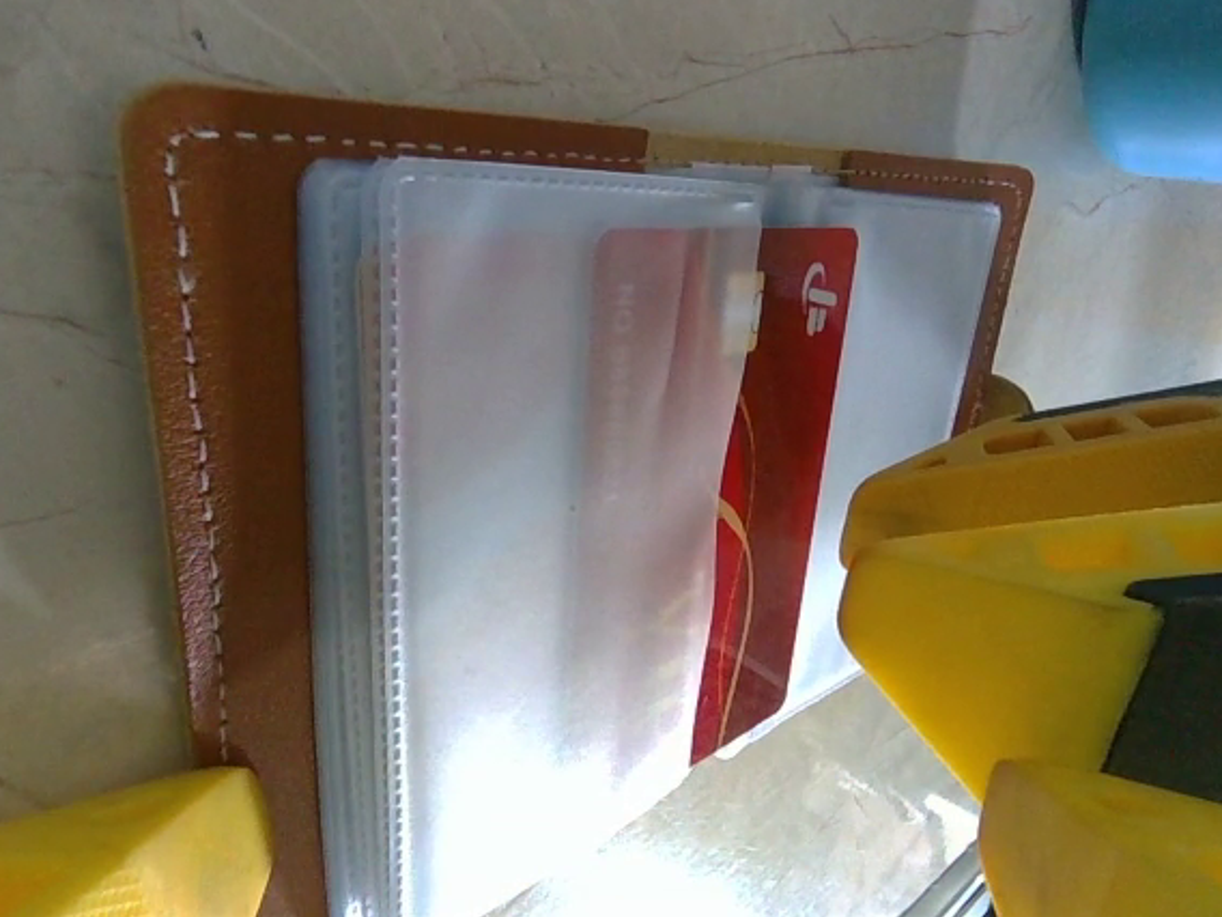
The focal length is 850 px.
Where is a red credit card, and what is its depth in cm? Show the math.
Pixel: (786, 466)
Edge pixels: (729, 740), (814, 228)
Size in pixels = sqrt((814 - 729)**2 + (740 - 228)**2) = 519 px
Physical size ~ 8.5 cm
Depth = focal length * physical size / size in pixels = 850 * 8.5 / 519 = 13.9 cm
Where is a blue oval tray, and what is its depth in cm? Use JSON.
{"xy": [1205, 67], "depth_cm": 16.1}
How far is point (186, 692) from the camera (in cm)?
8.6
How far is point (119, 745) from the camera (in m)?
0.084
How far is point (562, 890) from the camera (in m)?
0.146
